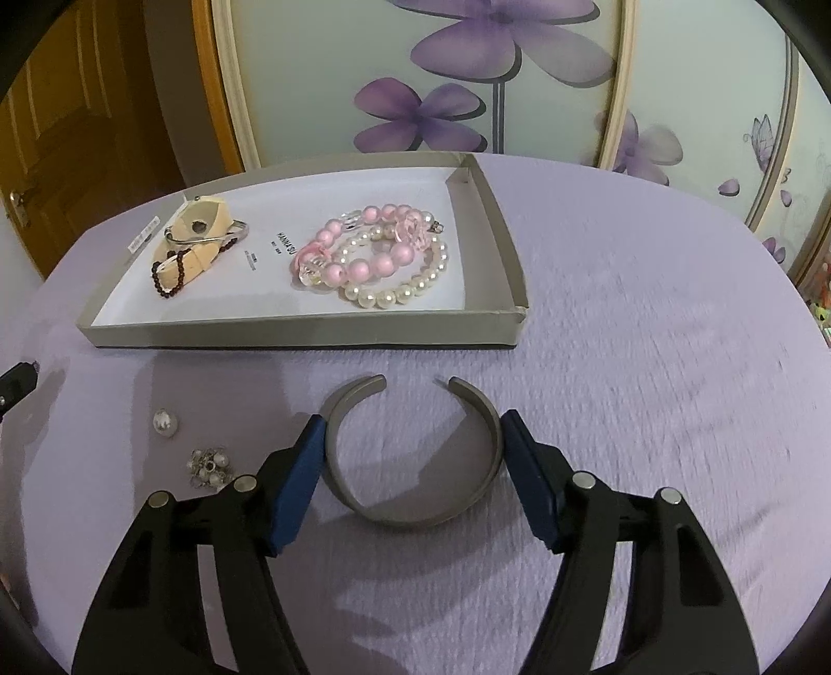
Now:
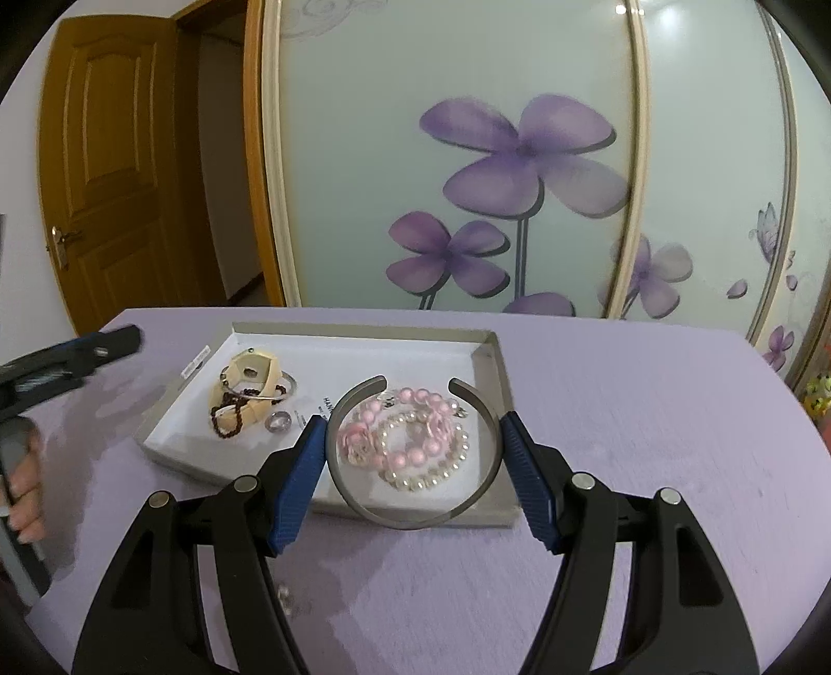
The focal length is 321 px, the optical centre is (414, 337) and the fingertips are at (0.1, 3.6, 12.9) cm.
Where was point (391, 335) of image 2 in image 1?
[353, 167]
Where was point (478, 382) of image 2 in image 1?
[455, 203]
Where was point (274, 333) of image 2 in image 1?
[227, 189]
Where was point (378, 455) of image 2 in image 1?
[334, 266]
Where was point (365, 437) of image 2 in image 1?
[321, 255]
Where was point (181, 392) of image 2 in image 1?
[128, 268]
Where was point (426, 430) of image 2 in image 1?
[395, 241]
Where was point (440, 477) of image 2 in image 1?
[414, 288]
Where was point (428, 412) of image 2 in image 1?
[397, 225]
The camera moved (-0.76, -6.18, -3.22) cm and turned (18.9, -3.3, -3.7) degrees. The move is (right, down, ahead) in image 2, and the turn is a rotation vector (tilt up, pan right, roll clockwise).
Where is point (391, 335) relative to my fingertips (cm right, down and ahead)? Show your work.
Match in image 1: (353, 167)
Lens distortion: too large to triangulate
Estimated depth ≈ 32.1 cm
Right of the camera = (x − centre x) × depth ÷ focal length = (391 − 414) × 32.1 ÷ 321 = -2.3 cm
Down from the camera = (y − centre y) × depth ÷ focal length = (335 − 337) × 32.1 ÷ 321 = -0.2 cm
Offset = (right, down, depth) − fingertips = (-2.3, -0.2, 32.1) − (0.1, 3.6, 12.9) = (-2.4, -3.8, 19.2) cm
Between the fingers? no
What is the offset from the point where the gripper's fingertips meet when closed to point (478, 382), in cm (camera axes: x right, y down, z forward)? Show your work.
Match in image 1: (455, 203)
Lens distortion: too large to triangulate
Estimated depth ≈ 28.0 cm
Right of the camera ≈ 5.6 cm
Down from the camera ≈ 4.1 cm
Offset = (right, down, depth) − fingertips = (5.6, 4.1, 28.0) − (0.1, 3.6, 12.9) = (5.5, 0.5, 15.1) cm
Between the fingers? no
